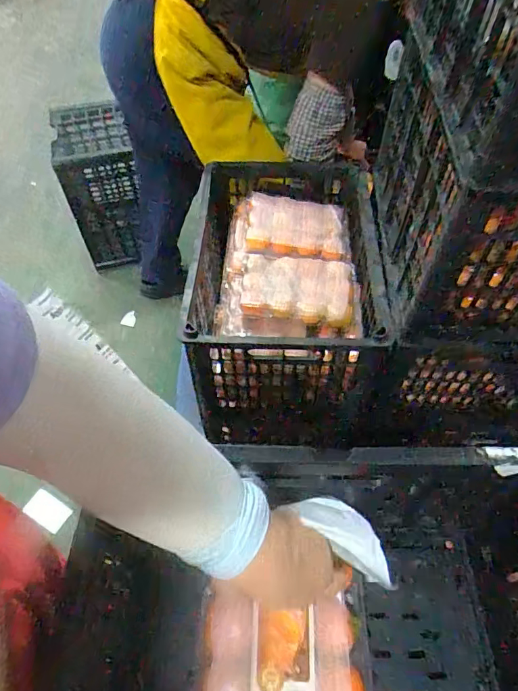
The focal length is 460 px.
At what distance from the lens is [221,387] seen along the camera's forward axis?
0.875 meters

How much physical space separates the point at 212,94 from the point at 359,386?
68.6cm

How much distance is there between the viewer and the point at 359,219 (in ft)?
3.147

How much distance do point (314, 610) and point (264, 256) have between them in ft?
2.131

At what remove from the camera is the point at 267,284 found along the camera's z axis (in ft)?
2.841

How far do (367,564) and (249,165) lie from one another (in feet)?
2.992

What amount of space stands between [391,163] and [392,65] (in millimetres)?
329

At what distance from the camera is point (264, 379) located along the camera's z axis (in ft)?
2.816

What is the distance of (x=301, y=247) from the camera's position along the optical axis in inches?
37.42

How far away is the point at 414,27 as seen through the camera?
81.4cm

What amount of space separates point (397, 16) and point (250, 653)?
3.151ft

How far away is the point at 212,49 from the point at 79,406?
0.829 metres

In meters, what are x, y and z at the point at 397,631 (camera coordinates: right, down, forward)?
(0.153, 0.317, 0.509)

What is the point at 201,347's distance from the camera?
76.7 centimetres

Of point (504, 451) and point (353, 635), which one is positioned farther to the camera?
point (353, 635)

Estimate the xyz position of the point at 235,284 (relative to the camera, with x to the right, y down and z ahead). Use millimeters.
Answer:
(-46, -121, 907)

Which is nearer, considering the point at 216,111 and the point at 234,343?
the point at 234,343

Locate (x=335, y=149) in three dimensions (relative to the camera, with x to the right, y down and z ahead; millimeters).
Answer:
(176, -454, 1066)

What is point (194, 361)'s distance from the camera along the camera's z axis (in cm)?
80.8

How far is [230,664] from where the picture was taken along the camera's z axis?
439 mm

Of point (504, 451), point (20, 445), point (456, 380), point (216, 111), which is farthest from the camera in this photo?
point (216, 111)

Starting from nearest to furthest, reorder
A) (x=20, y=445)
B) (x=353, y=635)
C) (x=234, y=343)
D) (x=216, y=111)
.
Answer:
(x=20, y=445) → (x=353, y=635) → (x=234, y=343) → (x=216, y=111)
